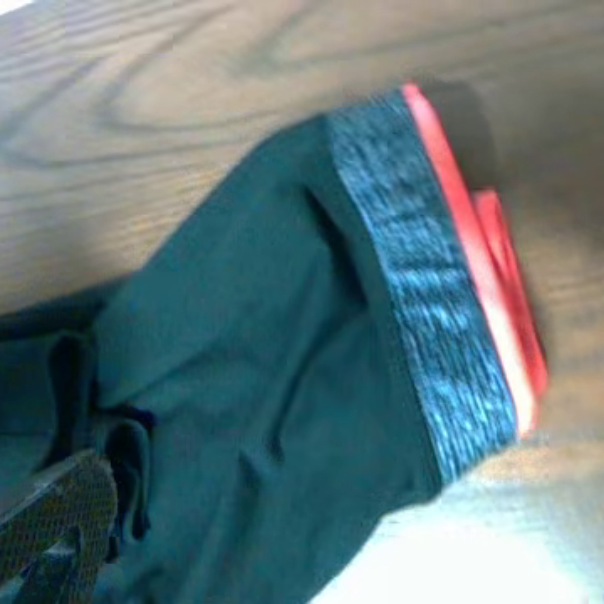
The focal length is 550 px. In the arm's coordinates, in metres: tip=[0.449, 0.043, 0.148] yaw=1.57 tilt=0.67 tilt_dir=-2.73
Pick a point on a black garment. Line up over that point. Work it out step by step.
Black garment: pixel (277, 374)
Spot straight below the gripper: (486, 441)
Gap right in the picture ~ -0.099 m
Gap up in the picture ~ 0.029 m
Picture right, in the arm's axes = (cos(yaw), sin(yaw)) = (cos(1.57), sin(1.57)) = (0.001, 1.000)
Picture up, in the arm's axes = (-sin(yaw), cos(yaw)) = (-1.000, 0.001)
Move = gap right * picture right + gap up * picture up = -0.099 * (0.001, 1.000) + 0.029 * (-1.000, 0.001) = (-0.029, -0.099) m
Target = tip + move = (0.449, 0.043) + (-0.029, -0.099) = (0.420, -0.056) m
Length of the move = sqrt((-0.029)**2 + (-0.099)**2) = 0.103 m
Already lined up (within 0.02 m)? 0.103 >= 0.02, so no
